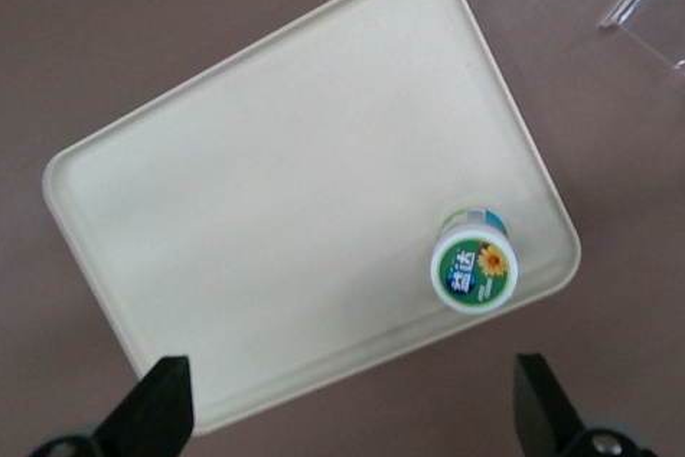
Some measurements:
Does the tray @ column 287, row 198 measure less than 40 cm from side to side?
Yes.
